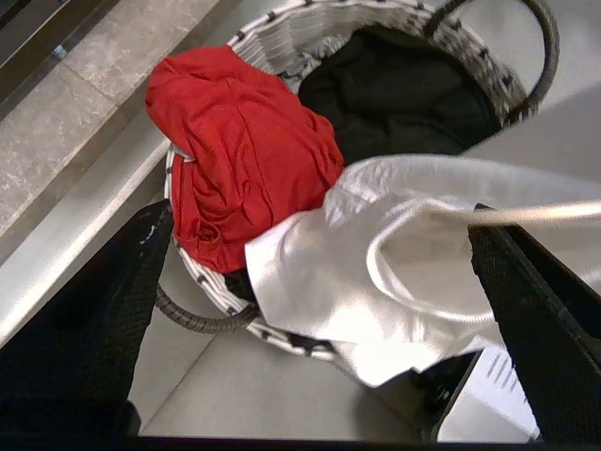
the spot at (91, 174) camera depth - 0.518 m
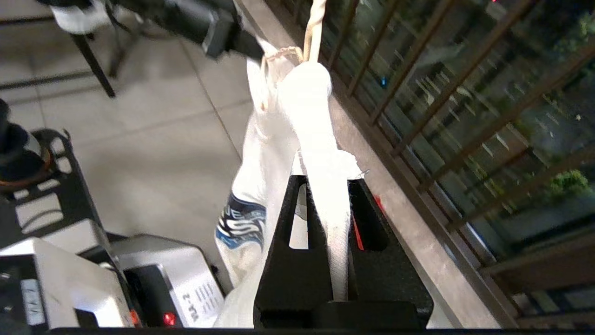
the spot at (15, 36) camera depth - 1.362 m
